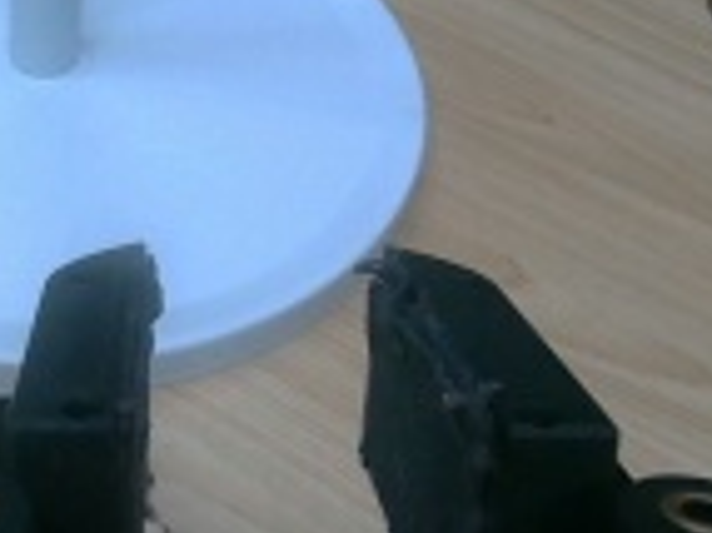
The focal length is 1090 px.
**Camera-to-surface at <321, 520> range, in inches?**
9.0

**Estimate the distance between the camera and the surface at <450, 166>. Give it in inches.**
12.3

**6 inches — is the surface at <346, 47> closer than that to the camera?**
Nope

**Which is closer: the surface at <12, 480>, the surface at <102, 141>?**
surface at <12, 480>

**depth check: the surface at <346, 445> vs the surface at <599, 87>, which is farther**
surface at <599, 87>

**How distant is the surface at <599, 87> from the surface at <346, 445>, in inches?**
6.3

